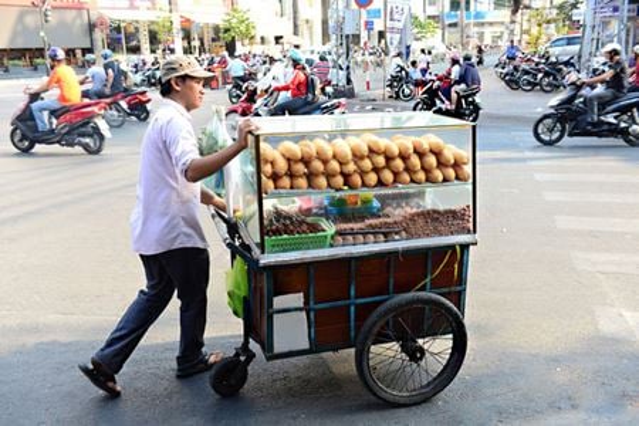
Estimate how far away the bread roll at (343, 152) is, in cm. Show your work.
Endpoints: (338, 138), (345, 164)
True size ≈ 12.2 cm
Size in pixels = √((345 - 338)² + (164 - 138)²) = 27 px
Focal length ≈ 640 px
Depth = focal length · true size / size in pixels = 640 · 12.2 / 27 = 289.2 cm
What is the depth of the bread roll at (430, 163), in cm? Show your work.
Endpoints: (425, 153), (432, 171)
True size ≈ 9.0 cm
Size in pixels = √((432 - 425)² + (171 - 153)²) = 19 px
Depth = focal length · true size / size in pixels = 640 · 9.0 / 19 = 303.2 cm
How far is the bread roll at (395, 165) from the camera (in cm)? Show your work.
Endpoints: (387, 165), (405, 165)
True size ≈ 8.3 cm
Size in pixels = 405 - 387 = 18 px
Depth = focal length · true size / size in pixels = 640 · 8.3 / 18 = 295.1 cm
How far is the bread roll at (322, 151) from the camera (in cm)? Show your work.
Endpoints: (318, 138), (325, 162)
True size ≈ 11.5 cm
Size in pixels = √((325 - 318)² + (162 - 138)²) = 25 px
Depth = focal length · true size / size in pixels = 640 · 11.5 / 25 = 294.4 cm
